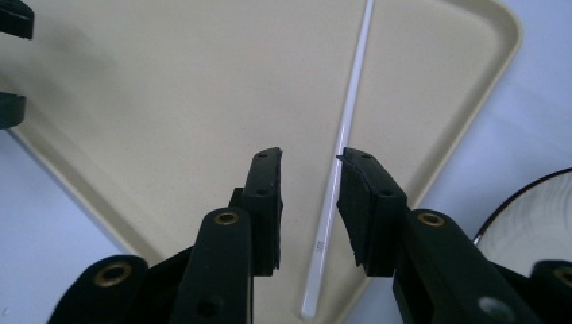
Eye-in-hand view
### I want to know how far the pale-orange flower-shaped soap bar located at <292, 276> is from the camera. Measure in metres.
Not in the image

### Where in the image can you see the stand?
Not in frame

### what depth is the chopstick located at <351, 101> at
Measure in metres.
0.211 m

